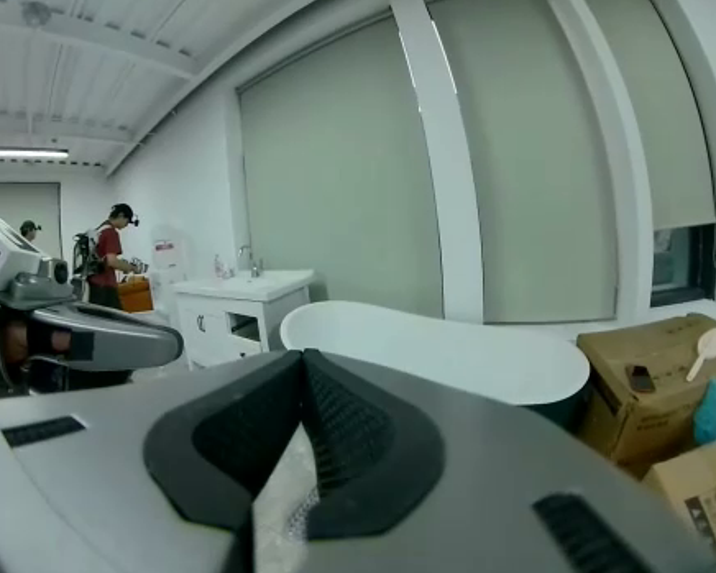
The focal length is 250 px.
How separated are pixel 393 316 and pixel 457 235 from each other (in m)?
0.55

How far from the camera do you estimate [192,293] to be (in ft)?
4.84

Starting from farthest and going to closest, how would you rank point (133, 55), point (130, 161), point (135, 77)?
point (130, 161) → point (135, 77) → point (133, 55)

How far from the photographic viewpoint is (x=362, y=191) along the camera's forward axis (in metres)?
1.52

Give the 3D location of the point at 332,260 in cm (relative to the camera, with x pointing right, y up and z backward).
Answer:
(-17.6, 18.1, -173.2)

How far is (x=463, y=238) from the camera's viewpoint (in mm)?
1249

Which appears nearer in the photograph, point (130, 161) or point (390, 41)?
point (390, 41)

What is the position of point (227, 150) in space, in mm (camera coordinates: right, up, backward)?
(-1101, 1148, -1704)

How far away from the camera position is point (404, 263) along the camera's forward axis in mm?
1547

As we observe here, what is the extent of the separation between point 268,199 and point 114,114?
2597mm

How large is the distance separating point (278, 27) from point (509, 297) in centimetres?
252.7

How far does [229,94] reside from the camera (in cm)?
160.9

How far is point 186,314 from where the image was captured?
5.191 feet

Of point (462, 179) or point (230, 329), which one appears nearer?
point (462, 179)

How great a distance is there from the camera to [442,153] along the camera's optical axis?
1169 mm

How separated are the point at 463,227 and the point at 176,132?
3.00 m

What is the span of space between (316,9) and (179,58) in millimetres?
1312

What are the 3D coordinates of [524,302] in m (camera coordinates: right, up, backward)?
(0.944, -0.123, -1.349)

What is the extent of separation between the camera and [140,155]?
239.2cm

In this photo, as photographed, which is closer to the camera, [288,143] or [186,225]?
[288,143]

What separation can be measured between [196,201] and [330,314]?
1812 mm

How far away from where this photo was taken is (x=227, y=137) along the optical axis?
168.1cm

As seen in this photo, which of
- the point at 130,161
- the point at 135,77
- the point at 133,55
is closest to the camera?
the point at 133,55
